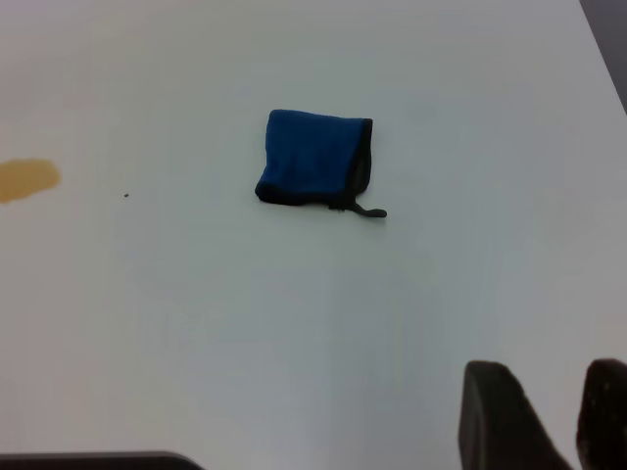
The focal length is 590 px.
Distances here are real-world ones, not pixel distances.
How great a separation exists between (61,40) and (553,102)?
554mm

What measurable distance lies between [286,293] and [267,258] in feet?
0.128

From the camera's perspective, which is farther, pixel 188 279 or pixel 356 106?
pixel 356 106

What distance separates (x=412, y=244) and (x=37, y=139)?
39.5 centimetres

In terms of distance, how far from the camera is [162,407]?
18.76 inches

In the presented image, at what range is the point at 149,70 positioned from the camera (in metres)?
0.668

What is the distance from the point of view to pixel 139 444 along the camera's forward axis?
463 mm

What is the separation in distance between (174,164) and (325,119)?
0.523ft

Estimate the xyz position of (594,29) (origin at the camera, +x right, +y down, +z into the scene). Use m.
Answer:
(0.345, -0.255, 0.726)

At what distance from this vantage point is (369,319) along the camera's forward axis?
514mm

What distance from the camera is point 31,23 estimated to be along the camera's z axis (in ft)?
2.325

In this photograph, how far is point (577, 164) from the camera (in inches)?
23.56

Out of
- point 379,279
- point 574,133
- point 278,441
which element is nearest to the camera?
point 278,441

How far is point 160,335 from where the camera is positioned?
19.99 inches

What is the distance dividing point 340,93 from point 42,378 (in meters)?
0.404

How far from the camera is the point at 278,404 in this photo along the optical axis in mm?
477

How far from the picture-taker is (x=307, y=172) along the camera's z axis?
22.86 inches

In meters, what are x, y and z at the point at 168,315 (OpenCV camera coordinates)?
(-0.120, 0.066, 0.517)

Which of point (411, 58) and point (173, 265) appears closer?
point (173, 265)

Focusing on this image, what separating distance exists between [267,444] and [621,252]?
358 millimetres

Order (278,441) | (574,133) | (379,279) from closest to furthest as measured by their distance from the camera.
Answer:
(278,441) → (379,279) → (574,133)

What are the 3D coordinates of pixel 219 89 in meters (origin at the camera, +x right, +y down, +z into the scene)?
(-0.096, -0.165, 0.653)

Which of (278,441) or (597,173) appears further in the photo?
(597,173)
